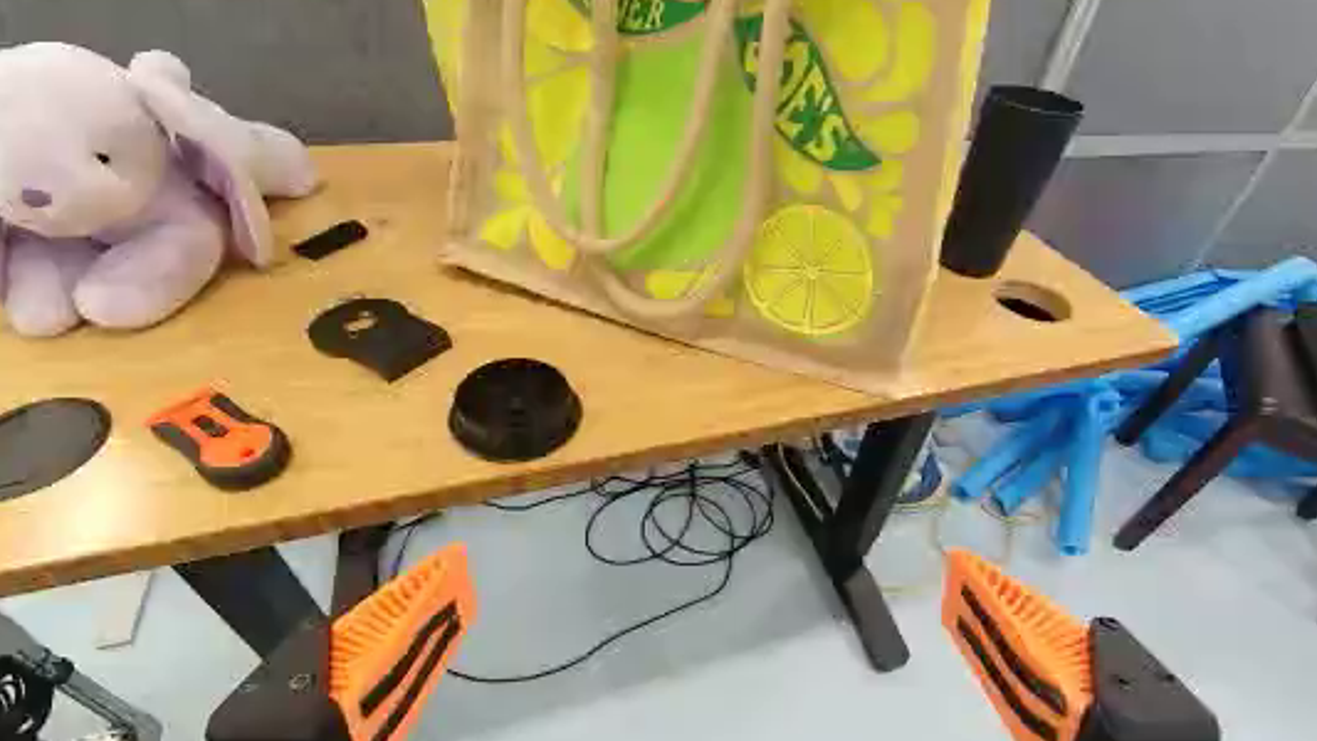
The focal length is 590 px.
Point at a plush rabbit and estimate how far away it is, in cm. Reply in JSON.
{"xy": [105, 184], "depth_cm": 40.3}
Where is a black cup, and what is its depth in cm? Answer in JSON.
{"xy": [1014, 179], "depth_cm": 56.9}
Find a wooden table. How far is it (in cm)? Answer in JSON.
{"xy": [636, 393], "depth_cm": 45.6}
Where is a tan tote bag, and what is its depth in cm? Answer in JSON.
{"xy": [863, 248], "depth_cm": 43.0}
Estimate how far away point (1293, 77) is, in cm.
135.1
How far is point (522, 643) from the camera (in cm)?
103.3
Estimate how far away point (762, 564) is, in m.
1.189
